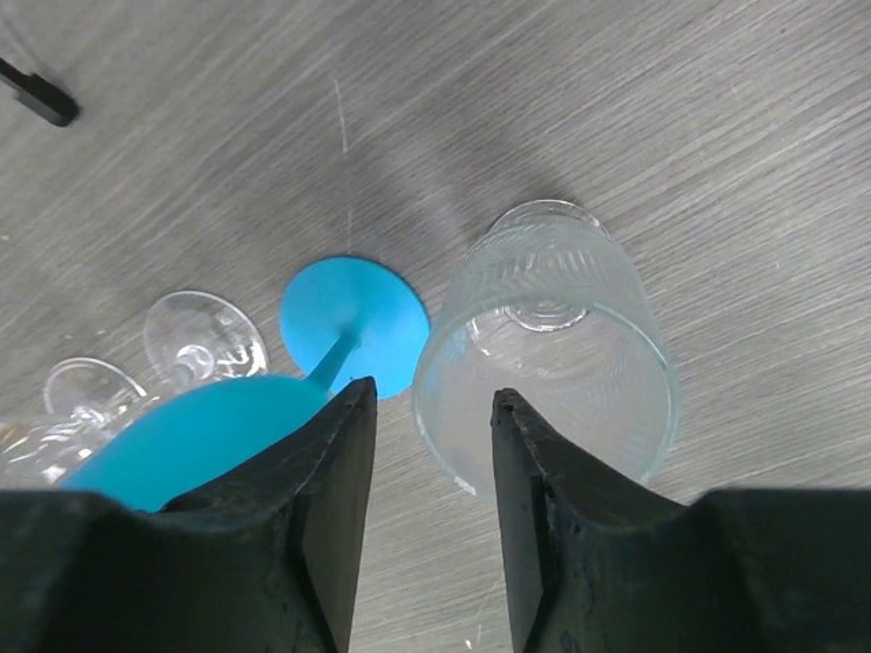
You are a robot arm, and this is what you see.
Question: Should you shift left or right to be lined up with the black tripod at pixel column 41, row 95?
Answer: left

Question: From the fingertips, how far forward (along the gripper axis) is the black tripod at pixel column 41, row 95, in centimeters? Number only.
Answer: 14.7

